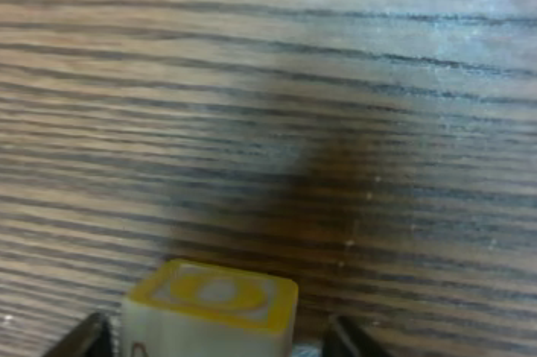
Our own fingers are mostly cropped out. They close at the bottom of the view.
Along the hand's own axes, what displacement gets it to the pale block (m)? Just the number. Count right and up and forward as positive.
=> (-0.001, 0.011, -0.005)
